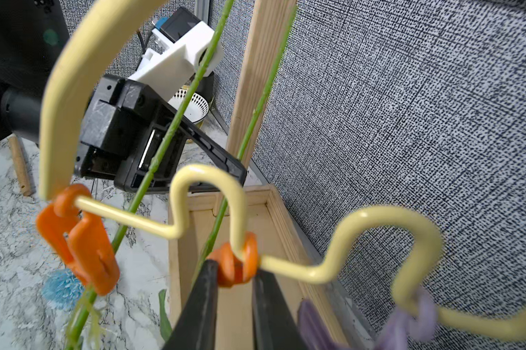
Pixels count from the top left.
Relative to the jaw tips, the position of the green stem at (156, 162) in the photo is higher.
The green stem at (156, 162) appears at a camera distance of 16cm.
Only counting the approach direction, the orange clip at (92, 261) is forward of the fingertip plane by 1cm.
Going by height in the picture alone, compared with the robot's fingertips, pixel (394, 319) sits lower.
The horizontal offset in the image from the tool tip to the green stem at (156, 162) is 5cm left.
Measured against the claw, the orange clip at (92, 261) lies left.
